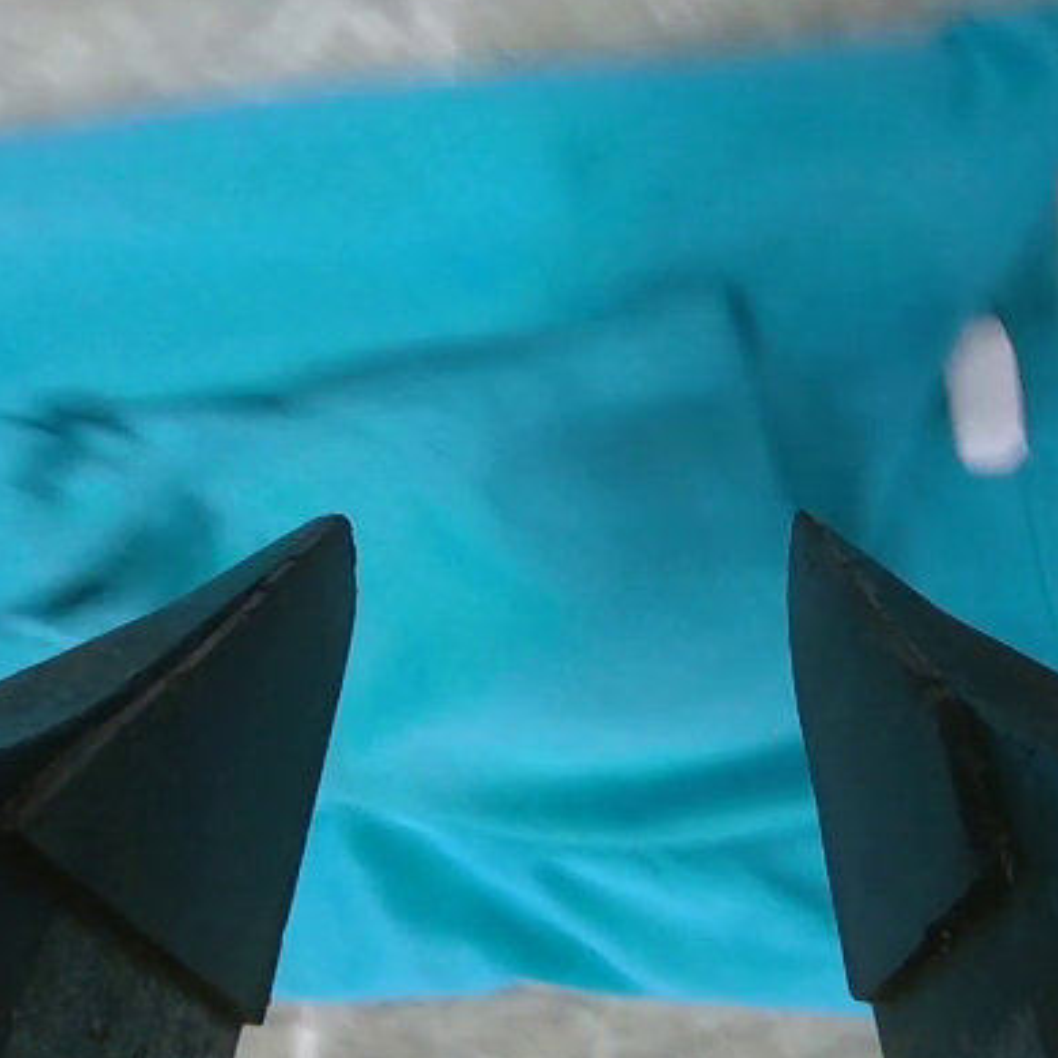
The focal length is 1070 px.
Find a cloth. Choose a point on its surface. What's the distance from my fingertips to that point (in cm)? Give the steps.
Where the fingertips would meet: pixel (565, 546), depth ~ 14.9 cm
Cloth: pixel (561, 325), depth ~ 21.2 cm
Ahead = object depth - fingertip depth = 21.2 - 14.9 = 6.3 cm
Right of the fingertips ~ -0.3 cm
Down from the fingertips ~ -3.6 cm
Straight-line distance = sqrt(ahead**2 + right**2 + down**2) = sqrt(6.3**2 + (-0.3)**2 + (-3.6)**2) = 7.3 cm
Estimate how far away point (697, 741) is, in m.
0.225
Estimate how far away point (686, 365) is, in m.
0.209
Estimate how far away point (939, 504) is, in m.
0.211
